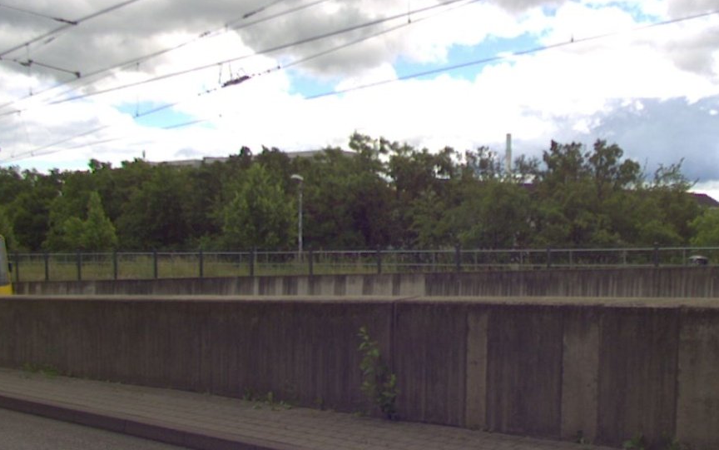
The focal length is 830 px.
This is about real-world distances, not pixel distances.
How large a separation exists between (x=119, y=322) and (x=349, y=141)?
56428mm

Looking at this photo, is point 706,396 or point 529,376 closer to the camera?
point 706,396

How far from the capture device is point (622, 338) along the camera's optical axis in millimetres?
5821

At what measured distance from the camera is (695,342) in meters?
5.49

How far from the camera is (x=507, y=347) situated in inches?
255

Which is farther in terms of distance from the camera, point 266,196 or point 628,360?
point 266,196

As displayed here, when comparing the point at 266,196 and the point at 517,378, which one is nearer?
the point at 517,378

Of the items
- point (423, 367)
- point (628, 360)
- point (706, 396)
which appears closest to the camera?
point (706, 396)

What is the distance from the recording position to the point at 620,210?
184 feet

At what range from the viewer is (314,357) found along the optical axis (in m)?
8.01

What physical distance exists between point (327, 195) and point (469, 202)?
1041cm

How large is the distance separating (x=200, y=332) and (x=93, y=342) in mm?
2340

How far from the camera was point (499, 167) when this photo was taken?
200 feet

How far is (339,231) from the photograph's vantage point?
64.0m

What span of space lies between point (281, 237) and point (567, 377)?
3116cm

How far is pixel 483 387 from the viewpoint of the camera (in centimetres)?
667

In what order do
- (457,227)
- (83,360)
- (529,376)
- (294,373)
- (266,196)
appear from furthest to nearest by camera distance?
(457,227), (266,196), (83,360), (294,373), (529,376)

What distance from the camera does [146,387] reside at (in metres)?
10.1

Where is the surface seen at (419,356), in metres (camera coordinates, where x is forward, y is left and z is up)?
(7.10, -0.52, -1.10)

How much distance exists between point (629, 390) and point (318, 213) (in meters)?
56.3

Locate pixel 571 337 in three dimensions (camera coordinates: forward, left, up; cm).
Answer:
(613, -159, -82)

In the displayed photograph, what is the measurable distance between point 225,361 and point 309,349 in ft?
4.55

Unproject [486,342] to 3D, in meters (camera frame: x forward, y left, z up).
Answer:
(6.65, -1.03, -0.92)
